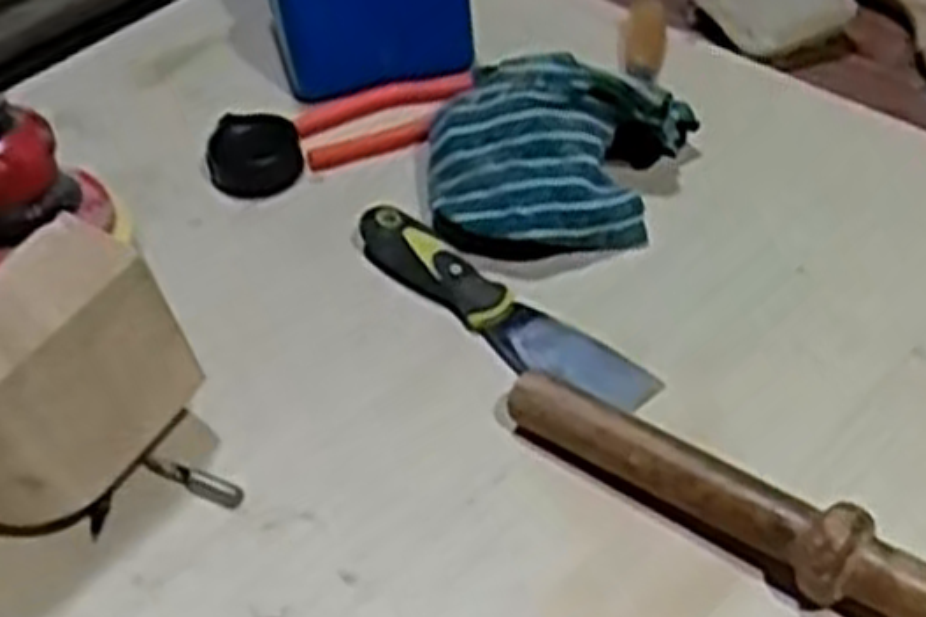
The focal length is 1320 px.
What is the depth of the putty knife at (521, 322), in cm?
72.5
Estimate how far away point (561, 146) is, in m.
0.751
